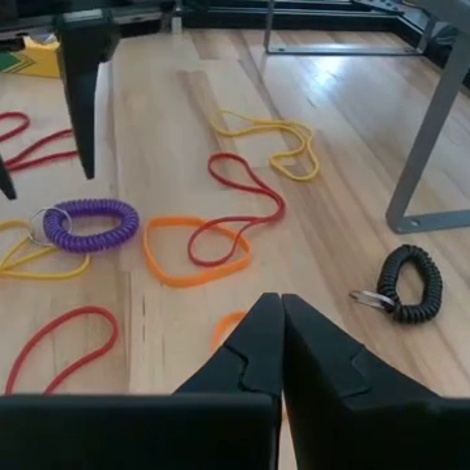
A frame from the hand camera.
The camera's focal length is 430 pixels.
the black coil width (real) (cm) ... 3.7
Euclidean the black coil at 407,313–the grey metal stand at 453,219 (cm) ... 11.0
